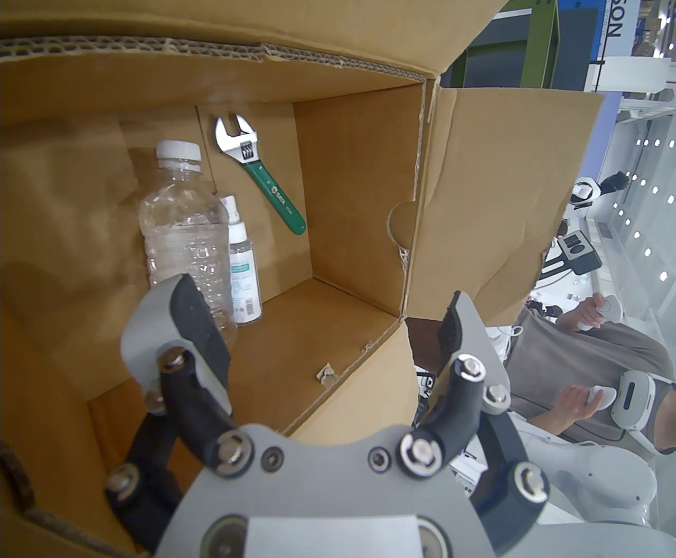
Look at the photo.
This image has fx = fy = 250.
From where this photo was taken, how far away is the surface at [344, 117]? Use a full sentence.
The surface at [344, 117] sits 9.0 inches from the camera.
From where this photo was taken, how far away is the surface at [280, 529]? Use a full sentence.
The surface at [280, 529] sits 1.7 inches from the camera.
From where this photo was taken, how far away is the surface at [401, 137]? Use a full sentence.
The surface at [401, 137] sits 8.0 inches from the camera.
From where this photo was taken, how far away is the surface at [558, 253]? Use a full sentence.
The surface at [558, 253] sits 14.7 inches from the camera.
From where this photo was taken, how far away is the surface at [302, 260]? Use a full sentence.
The surface at [302, 260] sits 13.3 inches from the camera.
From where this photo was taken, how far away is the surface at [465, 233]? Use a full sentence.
The surface at [465, 233] sits 9.0 inches from the camera.
